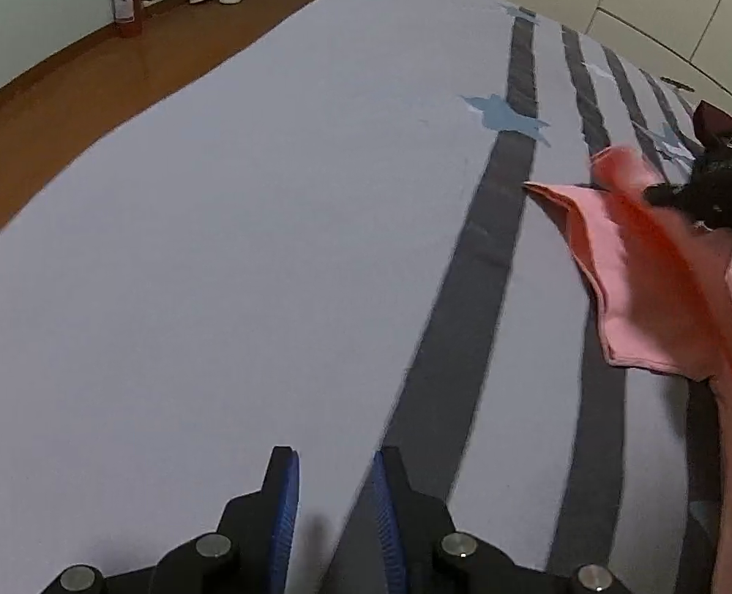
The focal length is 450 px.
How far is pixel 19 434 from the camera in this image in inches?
6.62

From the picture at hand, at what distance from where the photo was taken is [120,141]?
1.020ft

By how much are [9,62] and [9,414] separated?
163.8 cm

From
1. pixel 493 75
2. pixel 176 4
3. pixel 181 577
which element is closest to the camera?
pixel 181 577

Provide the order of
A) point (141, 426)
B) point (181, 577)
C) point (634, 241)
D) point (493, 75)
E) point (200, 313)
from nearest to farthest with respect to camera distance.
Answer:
point (181, 577), point (141, 426), point (200, 313), point (634, 241), point (493, 75)

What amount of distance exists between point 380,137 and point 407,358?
0.214 metres

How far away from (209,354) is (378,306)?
99mm

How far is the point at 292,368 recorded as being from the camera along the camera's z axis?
0.225 m

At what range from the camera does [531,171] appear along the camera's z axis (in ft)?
1.276

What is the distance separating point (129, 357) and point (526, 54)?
0.699m

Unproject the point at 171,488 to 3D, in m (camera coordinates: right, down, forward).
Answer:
(-0.086, 0.084, 0.174)

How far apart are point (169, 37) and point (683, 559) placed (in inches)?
82.08

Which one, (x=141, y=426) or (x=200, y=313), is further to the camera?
(x=200, y=313)

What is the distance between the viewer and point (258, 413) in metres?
0.206

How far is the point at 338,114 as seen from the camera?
1.261ft

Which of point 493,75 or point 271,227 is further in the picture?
point 493,75

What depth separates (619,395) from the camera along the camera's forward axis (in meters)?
0.255

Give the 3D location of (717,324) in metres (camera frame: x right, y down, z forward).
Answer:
(0.276, 0.014, 0.274)

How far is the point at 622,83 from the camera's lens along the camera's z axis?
68.2cm

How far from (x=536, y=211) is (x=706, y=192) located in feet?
0.501

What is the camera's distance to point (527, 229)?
33.3 centimetres

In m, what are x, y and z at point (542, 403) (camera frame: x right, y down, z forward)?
(0.102, 0.059, 0.241)

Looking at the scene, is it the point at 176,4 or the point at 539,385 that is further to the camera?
the point at 176,4
